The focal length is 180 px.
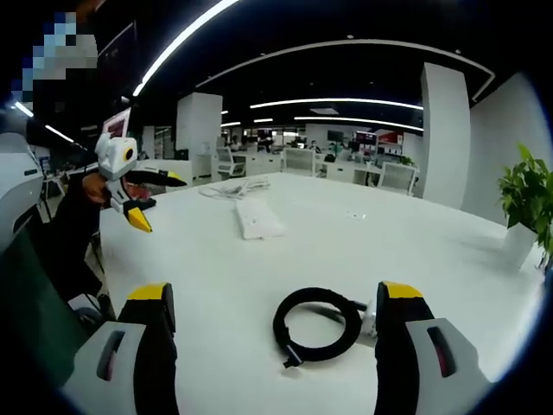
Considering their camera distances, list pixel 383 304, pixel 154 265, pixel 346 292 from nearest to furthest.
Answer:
1. pixel 383 304
2. pixel 346 292
3. pixel 154 265

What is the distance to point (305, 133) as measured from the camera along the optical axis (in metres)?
5.477

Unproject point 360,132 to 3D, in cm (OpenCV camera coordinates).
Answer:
(259.2, -226.1, 475.0)

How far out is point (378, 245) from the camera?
354mm

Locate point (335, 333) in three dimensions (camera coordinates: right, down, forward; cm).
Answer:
(7.0, 14.5, 16.5)

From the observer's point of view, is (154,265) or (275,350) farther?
(154,265)

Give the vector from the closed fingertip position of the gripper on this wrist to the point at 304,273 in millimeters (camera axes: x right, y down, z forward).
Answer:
(36, 51, 150)

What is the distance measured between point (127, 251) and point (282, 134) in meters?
5.726

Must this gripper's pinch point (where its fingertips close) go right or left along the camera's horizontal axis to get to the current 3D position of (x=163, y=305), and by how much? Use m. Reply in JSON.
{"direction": "left", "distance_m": 0.068}

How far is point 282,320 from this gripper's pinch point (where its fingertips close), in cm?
8.0

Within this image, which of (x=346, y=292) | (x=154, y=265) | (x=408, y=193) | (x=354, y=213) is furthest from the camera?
(x=408, y=193)

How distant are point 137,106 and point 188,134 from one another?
2.449m

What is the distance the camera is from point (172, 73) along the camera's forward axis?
3.052 m

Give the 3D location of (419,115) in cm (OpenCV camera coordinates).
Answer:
(435.1, -277.4, 366.0)

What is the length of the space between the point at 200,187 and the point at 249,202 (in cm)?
36.8

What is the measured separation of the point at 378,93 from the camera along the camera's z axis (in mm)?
3732

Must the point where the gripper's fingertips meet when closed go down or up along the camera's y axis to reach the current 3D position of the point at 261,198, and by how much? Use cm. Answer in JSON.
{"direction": "up", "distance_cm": 8.9}

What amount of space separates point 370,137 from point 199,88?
5289 millimetres

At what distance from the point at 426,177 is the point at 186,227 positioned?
11.095 feet

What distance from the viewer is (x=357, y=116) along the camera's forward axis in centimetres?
474.8

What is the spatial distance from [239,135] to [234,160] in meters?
2.228

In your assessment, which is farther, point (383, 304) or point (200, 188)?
point (200, 188)

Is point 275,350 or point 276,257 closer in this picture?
point 275,350

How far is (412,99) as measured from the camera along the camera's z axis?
330.3 centimetres

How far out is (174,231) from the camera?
38.9 centimetres

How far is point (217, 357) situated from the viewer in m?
0.132

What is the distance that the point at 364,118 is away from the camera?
467.4 centimetres
